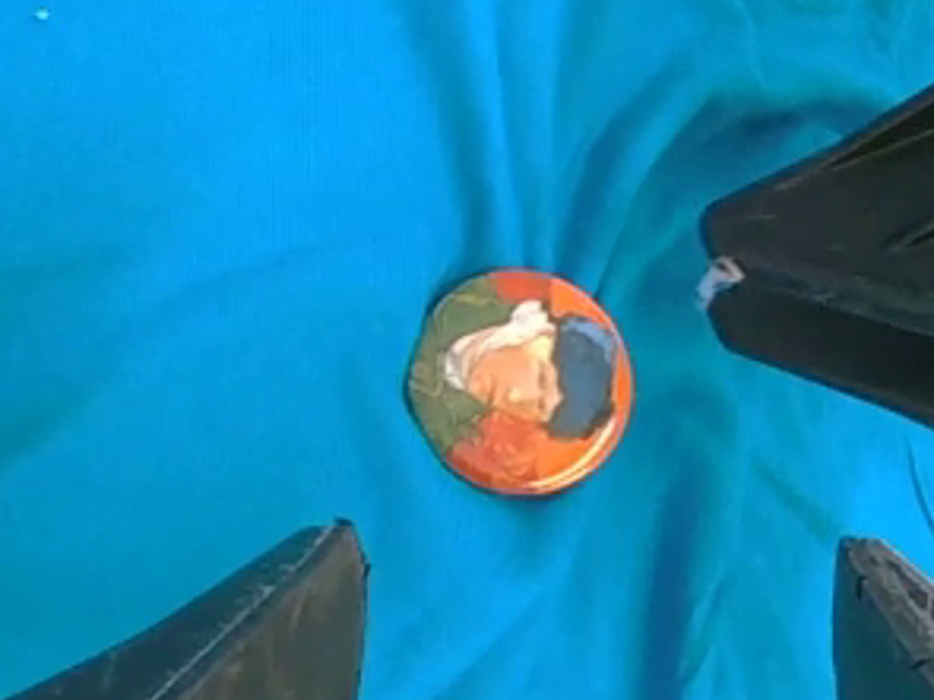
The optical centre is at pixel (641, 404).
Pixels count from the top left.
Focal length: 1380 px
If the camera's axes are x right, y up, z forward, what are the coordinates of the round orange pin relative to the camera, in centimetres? (-2.2, 0.9, 26.3)
